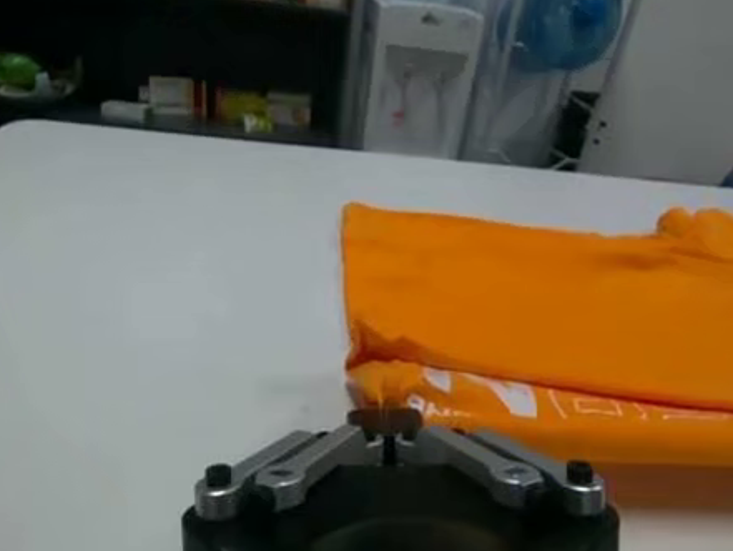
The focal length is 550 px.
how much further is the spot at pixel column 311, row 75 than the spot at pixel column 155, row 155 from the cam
4.3 ft
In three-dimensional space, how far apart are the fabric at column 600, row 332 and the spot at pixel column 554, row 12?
4.5 ft
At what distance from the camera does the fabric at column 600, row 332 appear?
1.2 ft
